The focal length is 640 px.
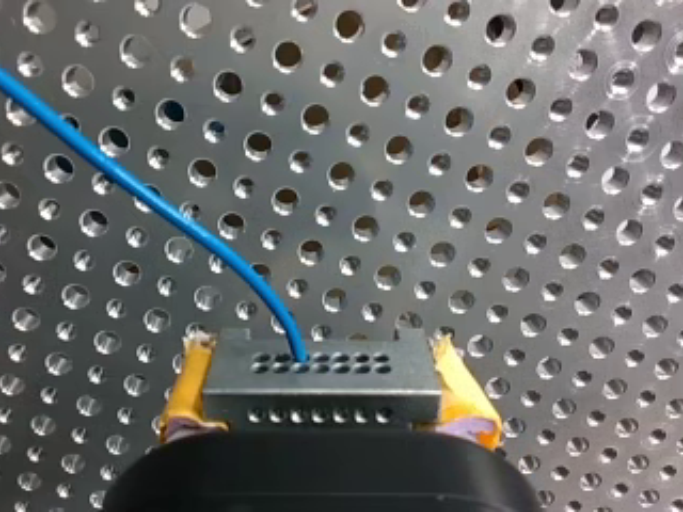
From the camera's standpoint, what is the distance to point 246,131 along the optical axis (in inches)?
7.92

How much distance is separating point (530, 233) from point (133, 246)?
134 millimetres

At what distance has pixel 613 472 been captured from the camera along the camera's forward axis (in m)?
0.265

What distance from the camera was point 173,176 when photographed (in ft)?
0.672

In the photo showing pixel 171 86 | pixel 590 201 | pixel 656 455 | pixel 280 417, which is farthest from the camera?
pixel 656 455

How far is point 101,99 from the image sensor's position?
19.4 centimetres

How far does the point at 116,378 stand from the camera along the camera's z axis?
0.231 meters

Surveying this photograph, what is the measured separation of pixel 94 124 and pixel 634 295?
19.2 centimetres

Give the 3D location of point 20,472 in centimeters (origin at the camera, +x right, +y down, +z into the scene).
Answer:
(-12.5, 8.5, 24.4)

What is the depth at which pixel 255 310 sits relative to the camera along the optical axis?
22.7 centimetres

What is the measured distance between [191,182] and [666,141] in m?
0.154

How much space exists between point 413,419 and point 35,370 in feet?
0.570

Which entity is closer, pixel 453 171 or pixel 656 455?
pixel 453 171

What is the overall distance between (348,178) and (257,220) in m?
0.034

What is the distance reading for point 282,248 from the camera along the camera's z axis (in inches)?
8.54

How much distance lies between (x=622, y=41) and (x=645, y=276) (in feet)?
0.275

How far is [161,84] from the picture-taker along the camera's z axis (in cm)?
19.4

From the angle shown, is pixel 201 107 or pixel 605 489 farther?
pixel 605 489

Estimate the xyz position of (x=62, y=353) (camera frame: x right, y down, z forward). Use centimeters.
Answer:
(-10.0, 3.5, 22.5)

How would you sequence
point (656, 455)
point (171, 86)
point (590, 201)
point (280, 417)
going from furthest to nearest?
point (656, 455) → point (590, 201) → point (171, 86) → point (280, 417)

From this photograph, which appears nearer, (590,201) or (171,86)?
(171,86)

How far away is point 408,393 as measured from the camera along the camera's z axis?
0.104m

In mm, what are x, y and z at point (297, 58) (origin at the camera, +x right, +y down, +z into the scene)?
(-14, -61, 200)
